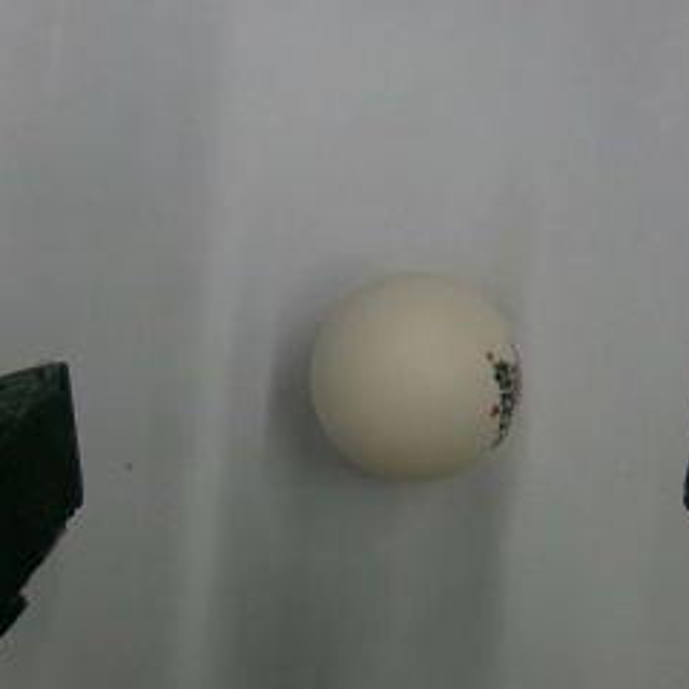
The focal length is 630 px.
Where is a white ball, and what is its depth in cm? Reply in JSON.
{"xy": [414, 360], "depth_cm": 10.6}
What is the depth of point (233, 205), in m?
0.147
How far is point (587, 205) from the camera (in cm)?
14.5
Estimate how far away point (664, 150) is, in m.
0.144
